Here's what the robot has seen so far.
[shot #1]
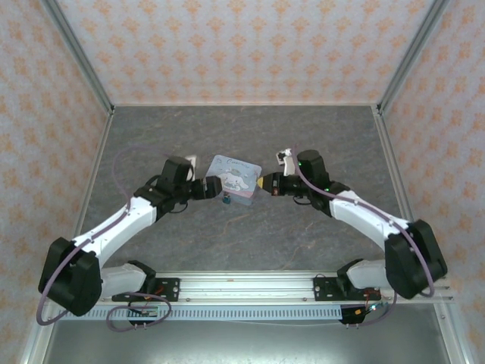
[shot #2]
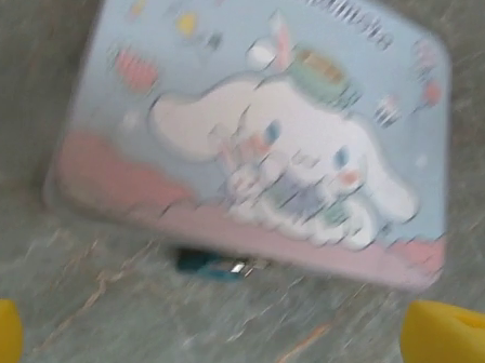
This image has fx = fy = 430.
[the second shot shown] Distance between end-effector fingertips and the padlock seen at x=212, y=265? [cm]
11.2 cm
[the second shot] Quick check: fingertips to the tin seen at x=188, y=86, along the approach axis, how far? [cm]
7.8 cm
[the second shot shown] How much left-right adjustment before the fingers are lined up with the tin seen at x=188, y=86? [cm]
0.8 cm left
